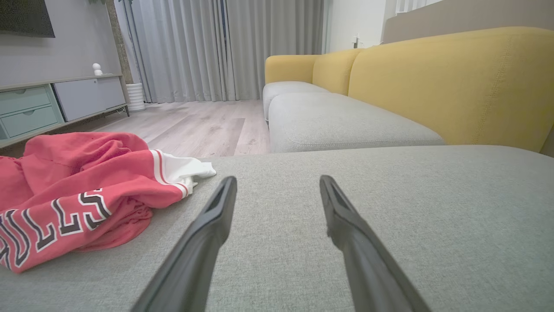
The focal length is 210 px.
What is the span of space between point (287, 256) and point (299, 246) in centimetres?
1.8

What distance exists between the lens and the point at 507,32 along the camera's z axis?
57.2 centimetres

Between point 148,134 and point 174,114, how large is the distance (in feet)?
2.90

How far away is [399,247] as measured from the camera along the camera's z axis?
219mm

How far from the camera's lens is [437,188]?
0.31 m

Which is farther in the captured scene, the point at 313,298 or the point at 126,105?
the point at 126,105

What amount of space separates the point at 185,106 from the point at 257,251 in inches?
131.32

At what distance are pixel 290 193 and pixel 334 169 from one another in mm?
111

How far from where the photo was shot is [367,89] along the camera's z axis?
132.5cm

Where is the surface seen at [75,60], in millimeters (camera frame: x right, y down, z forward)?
(-2172, -1137, 2171)

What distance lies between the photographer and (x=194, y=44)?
326.7 centimetres

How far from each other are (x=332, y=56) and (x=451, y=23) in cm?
107.6

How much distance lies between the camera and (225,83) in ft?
11.58

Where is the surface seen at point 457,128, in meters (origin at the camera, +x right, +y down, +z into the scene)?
(0.612, -0.126, 0.700)

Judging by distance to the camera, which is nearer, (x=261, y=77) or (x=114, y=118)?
(x=114, y=118)

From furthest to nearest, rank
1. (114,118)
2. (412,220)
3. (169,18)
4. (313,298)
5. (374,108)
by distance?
1. (169,18)
2. (114,118)
3. (374,108)
4. (412,220)
5. (313,298)

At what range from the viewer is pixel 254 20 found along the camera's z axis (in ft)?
10.47

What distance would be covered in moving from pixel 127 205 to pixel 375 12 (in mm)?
2266

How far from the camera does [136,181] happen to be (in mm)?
246

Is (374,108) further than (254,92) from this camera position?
No

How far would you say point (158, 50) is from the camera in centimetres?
325.3

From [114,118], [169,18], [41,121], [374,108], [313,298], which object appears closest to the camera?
[313,298]

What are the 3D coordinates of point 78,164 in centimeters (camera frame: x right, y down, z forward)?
(-22.8, -0.2, 23.4)
